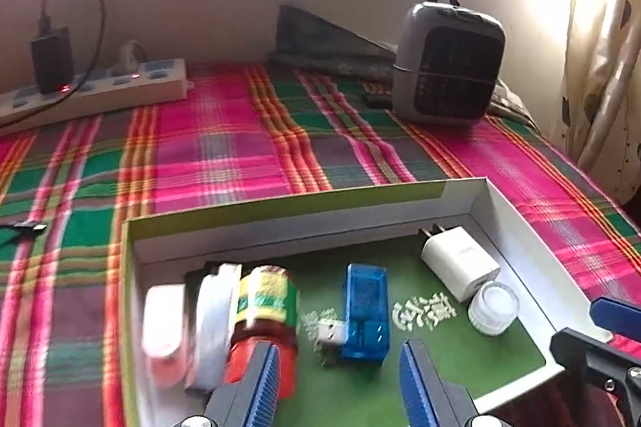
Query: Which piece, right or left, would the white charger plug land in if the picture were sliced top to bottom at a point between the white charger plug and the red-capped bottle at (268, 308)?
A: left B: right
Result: B
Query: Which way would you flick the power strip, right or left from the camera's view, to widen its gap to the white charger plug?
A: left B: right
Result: A
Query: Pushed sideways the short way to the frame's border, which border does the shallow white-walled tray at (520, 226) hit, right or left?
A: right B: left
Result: A
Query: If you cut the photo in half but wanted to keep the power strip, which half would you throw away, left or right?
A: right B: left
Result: A
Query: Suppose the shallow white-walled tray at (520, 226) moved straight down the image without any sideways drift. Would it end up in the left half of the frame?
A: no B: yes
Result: A
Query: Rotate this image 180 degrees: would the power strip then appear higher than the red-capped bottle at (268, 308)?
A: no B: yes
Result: A
